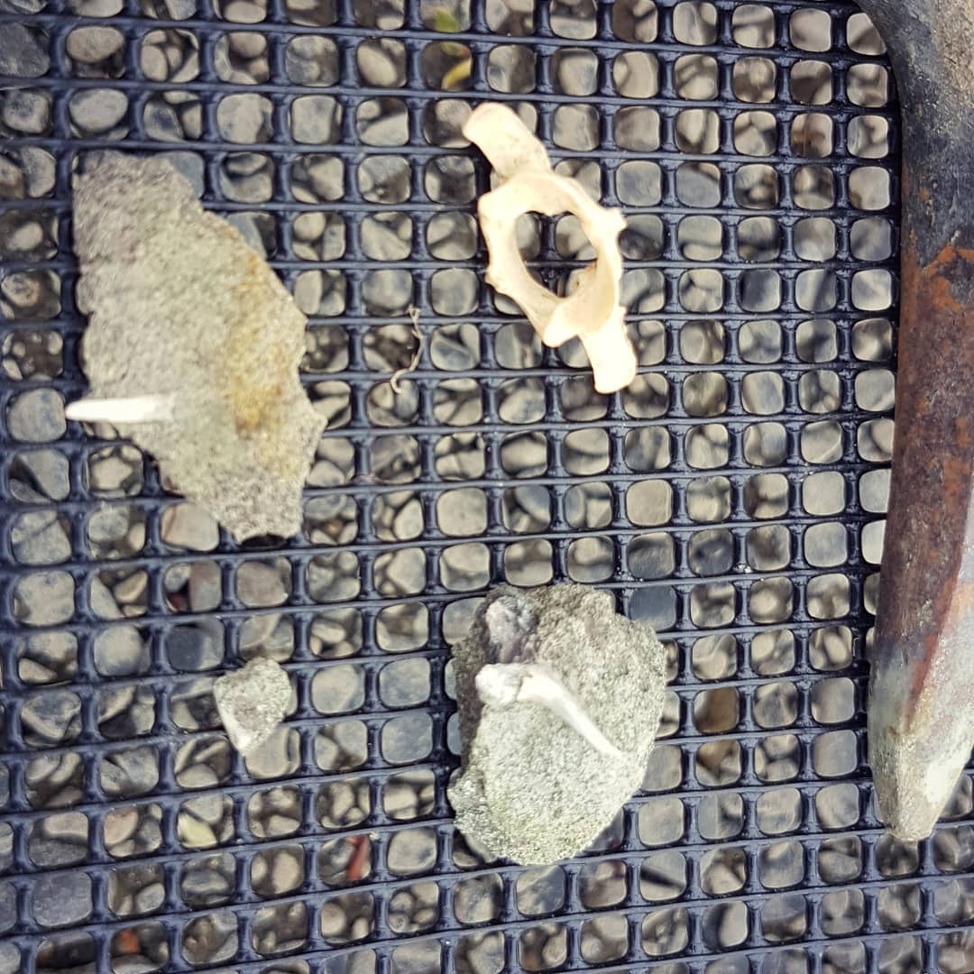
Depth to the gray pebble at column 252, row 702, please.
Approx. 245 mm.
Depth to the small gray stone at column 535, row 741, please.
Approx. 242 mm.
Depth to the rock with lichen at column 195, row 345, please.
Approx. 230 mm.
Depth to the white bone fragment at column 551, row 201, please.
Approx. 242 mm.
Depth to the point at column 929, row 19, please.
Approx. 238 mm.
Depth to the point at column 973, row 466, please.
Approx. 239 mm.
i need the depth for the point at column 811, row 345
Approx. 285 mm.
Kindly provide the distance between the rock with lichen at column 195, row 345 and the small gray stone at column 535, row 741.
Approx. 83 mm.
